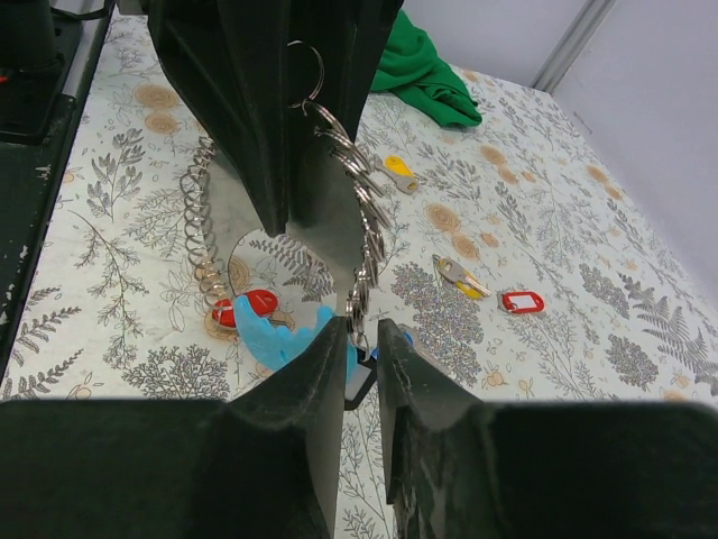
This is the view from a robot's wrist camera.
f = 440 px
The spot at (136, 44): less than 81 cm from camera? yes
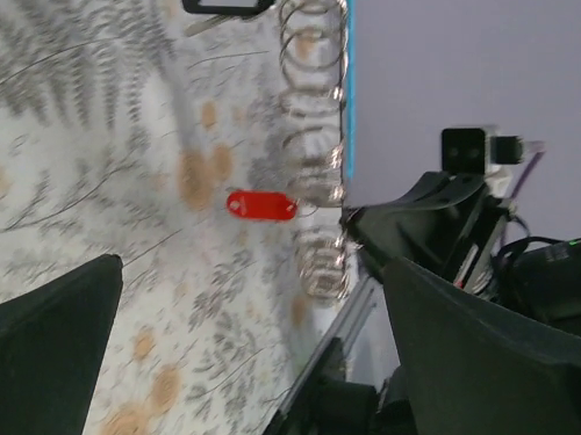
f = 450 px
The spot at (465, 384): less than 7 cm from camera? no
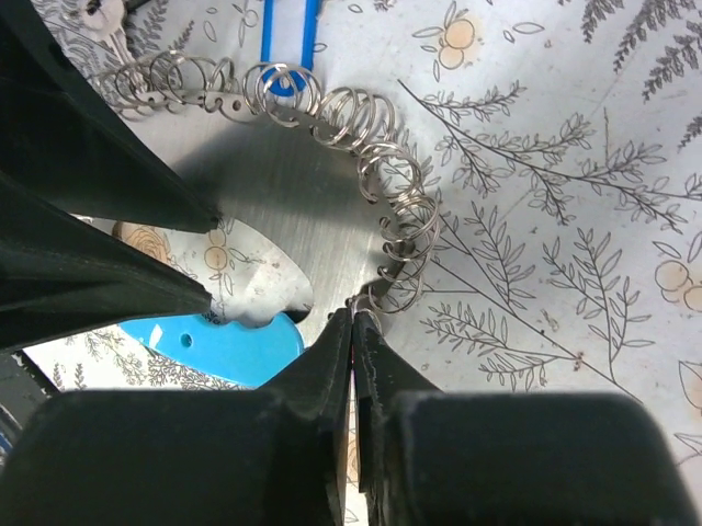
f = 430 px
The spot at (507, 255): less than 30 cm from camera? yes
